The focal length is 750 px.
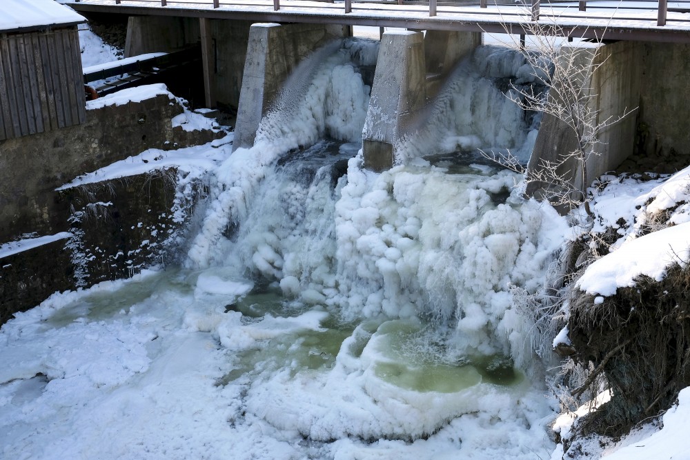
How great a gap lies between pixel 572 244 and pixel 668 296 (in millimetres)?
3144

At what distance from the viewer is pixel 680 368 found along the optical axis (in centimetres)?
632

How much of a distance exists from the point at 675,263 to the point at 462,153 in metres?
6.89

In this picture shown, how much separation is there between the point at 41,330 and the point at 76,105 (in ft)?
12.5

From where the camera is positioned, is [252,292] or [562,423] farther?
[252,292]

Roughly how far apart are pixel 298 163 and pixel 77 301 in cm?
449

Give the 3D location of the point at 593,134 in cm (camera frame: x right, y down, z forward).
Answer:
(323, -125, 970)

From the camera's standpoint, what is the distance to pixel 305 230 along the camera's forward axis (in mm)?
12859

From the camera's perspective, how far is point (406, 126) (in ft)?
41.0

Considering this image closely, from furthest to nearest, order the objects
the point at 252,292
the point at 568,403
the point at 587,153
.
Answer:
1. the point at 252,292
2. the point at 587,153
3. the point at 568,403

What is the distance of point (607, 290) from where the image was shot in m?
6.62

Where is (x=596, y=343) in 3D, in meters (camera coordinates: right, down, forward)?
(2.31, 1.04, 6.84)

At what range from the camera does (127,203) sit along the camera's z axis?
1311cm

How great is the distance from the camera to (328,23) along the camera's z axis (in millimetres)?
13008

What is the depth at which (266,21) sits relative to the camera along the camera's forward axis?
14.1m

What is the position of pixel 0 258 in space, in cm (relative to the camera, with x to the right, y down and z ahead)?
(-536, 44, 1160)

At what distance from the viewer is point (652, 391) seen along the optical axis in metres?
6.60

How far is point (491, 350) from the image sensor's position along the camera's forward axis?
10062 mm

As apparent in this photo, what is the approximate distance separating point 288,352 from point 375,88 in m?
4.72

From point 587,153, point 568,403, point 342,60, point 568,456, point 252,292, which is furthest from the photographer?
point 342,60

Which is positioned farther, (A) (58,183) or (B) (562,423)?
(A) (58,183)

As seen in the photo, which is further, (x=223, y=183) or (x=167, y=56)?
(x=167, y=56)

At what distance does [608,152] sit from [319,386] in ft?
17.7
